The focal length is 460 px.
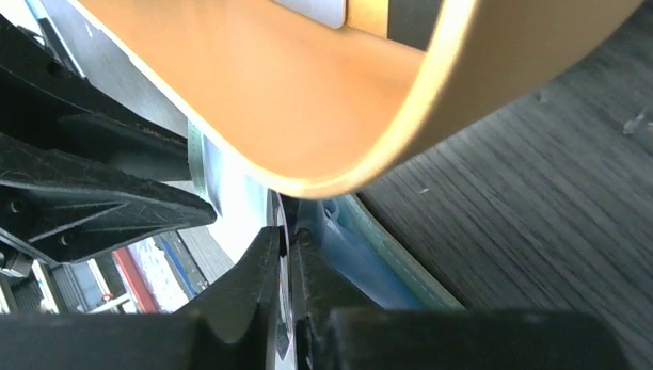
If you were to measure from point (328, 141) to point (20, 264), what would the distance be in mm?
192

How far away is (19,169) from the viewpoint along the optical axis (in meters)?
0.155

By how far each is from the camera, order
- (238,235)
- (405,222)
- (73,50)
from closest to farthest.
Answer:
(405,222) < (238,235) < (73,50)

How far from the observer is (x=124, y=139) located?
194mm

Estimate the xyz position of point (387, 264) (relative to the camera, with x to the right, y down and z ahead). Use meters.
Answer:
(0.017, 0.022, 0.130)

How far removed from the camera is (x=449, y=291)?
11.5cm

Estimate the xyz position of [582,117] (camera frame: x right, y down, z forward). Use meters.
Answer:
(0.038, -0.010, 0.072)

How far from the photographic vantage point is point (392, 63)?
83 mm

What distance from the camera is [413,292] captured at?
0.412 ft

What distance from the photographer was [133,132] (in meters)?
0.193

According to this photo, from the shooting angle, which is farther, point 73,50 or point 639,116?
point 73,50

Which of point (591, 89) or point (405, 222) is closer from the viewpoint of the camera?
point (591, 89)

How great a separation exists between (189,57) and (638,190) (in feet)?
0.272

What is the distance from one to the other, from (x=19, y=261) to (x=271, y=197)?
0.129 metres

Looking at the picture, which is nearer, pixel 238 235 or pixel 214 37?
pixel 214 37

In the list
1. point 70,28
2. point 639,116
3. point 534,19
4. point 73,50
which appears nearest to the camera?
point 534,19

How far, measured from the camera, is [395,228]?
0.123 m

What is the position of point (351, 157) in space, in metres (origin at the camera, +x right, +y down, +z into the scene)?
(0.003, -0.004, 0.062)

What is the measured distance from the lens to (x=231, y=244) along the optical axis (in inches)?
7.90

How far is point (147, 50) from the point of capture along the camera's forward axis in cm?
9.6

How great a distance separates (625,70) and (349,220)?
8.3 cm

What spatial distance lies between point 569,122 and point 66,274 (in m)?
4.428

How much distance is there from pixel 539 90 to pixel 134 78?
0.877ft
